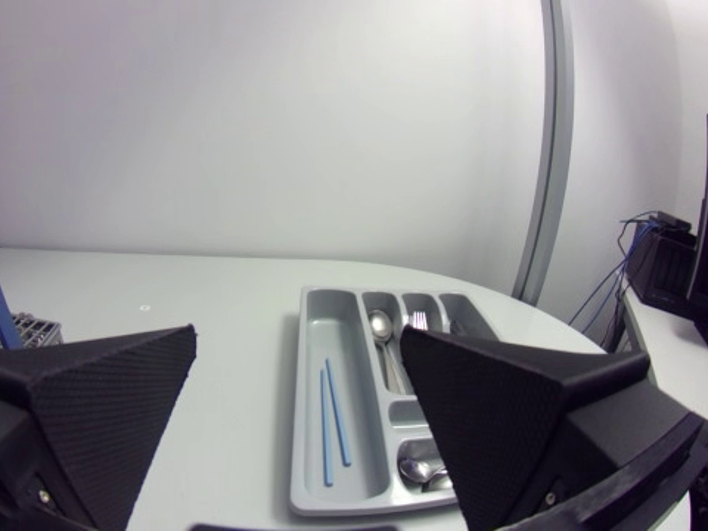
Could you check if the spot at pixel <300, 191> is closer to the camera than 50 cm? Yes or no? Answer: No
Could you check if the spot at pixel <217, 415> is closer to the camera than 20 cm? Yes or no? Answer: No
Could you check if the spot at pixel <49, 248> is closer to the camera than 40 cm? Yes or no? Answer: No
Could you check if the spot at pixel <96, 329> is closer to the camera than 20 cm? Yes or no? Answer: No
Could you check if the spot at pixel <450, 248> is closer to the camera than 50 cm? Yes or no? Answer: No
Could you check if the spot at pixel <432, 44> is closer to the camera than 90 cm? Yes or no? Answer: Yes
